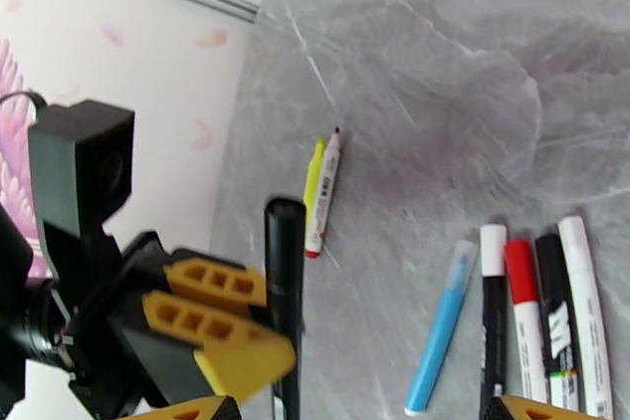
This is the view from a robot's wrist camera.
### If each half of the frame held a separate inventory, which half's inventory, right or left, would contain the red cap located at column 518, row 251? Return JSON.
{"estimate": "right"}

### If a grasp were aimed at the exact centre of this view, on which side of the red cap located at column 518, row 251 would the gripper close, left or right? Return JSON.
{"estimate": "left"}

